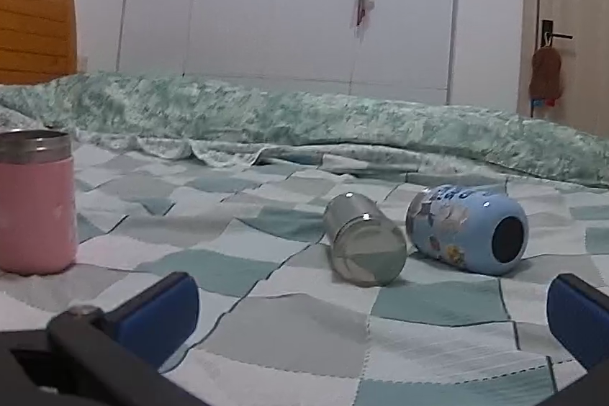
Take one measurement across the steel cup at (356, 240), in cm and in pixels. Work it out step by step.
Physical size ≈ 6.4 cm
Endpoints: (328, 245), (402, 233)
Size in pixels = √((402 - 328)² + (245 - 233)²) = 75 px
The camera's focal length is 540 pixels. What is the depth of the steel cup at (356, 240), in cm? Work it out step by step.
Distance = focal length · physical size / size in pixels = 540 · 6.4 / 75 = 46.1 cm
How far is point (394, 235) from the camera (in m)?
0.458
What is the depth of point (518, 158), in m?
1.117
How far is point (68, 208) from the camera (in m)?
0.395
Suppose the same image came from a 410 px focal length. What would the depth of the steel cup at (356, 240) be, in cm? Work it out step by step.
Distance = focal length · physical size / size in pixels = 410 · 6.4 / 75 = 35.0 cm
